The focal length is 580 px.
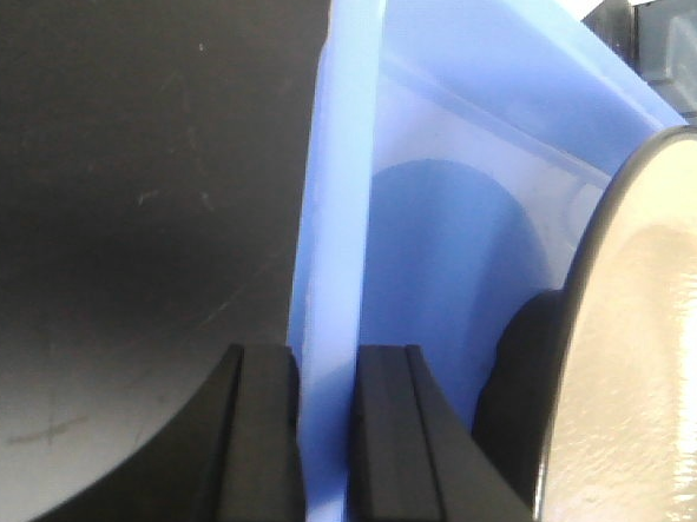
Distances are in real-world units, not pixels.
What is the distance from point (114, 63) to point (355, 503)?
11.47 inches

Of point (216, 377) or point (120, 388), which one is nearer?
point (216, 377)

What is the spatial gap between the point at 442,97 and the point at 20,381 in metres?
0.223

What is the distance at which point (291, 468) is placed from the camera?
0.260ft

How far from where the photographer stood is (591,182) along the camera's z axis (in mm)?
243

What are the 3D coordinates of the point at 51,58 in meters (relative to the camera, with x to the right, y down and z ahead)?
(-0.146, -0.100, 0.282)

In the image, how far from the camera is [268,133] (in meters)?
0.376

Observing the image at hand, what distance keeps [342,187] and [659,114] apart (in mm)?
148

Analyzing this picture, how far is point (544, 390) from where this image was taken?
12.8 cm

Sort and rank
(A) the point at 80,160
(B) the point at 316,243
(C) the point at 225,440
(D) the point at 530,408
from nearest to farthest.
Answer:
(C) the point at 225,440 < (B) the point at 316,243 < (D) the point at 530,408 < (A) the point at 80,160

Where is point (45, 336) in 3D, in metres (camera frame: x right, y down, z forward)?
(-0.143, 0.036, 0.274)

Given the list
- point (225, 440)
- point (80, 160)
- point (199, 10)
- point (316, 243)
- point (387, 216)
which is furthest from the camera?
point (199, 10)

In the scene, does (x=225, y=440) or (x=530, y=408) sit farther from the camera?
(x=530, y=408)

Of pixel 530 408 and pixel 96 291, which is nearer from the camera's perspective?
pixel 530 408

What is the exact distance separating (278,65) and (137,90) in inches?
4.15

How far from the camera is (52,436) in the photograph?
10.77 inches

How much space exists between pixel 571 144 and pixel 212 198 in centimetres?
20.5

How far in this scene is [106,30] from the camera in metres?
0.303

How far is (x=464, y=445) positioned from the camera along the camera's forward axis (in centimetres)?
8.1

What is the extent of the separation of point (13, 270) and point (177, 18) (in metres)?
0.170

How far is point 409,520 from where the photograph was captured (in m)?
0.068

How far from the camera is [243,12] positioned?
36.5 centimetres

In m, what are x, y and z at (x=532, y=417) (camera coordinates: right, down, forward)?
(0.040, 0.034, 0.131)
